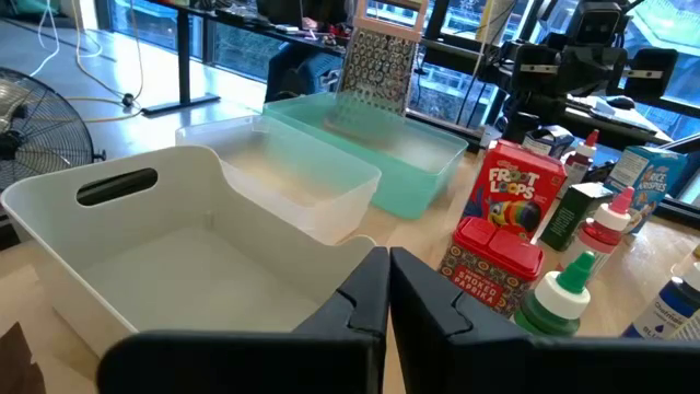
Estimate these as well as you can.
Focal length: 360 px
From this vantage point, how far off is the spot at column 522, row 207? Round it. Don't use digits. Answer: Thirty-five centimetres
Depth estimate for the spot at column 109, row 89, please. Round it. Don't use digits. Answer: Two hundred eighty-three centimetres
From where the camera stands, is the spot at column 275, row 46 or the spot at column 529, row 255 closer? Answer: The spot at column 529, row 255
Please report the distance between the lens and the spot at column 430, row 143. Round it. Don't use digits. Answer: Fifty-five centimetres
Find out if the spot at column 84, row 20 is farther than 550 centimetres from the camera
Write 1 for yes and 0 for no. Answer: 0
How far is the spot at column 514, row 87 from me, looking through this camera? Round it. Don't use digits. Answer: Fifty-two centimetres
